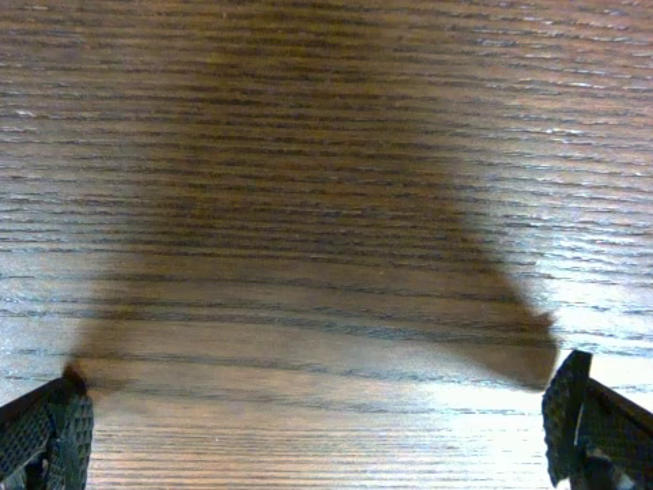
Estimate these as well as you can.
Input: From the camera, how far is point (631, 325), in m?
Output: 0.102 m
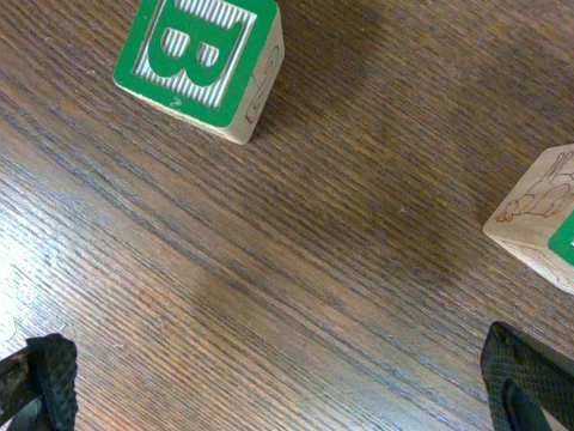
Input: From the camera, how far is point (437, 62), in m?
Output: 0.113 m
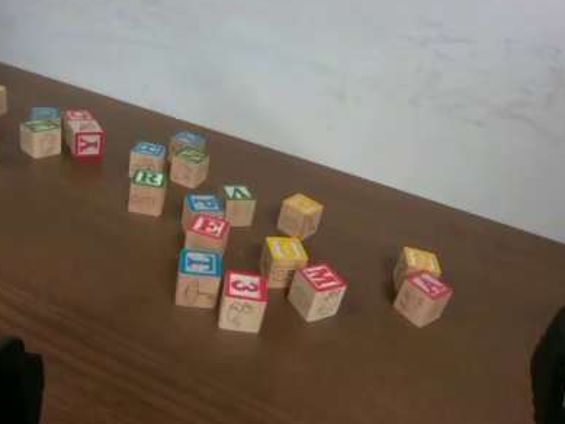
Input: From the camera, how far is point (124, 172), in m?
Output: 0.499 m
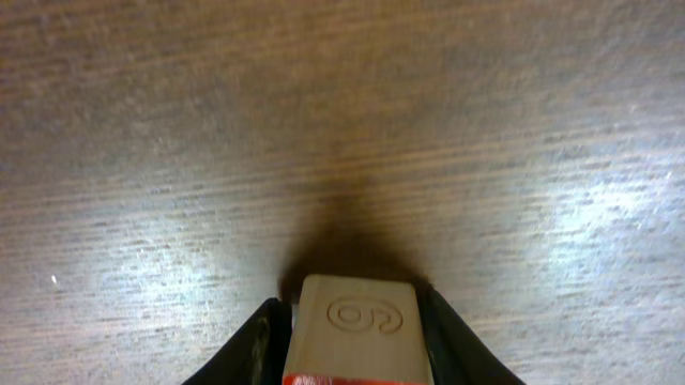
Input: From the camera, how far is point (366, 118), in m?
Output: 0.076 m
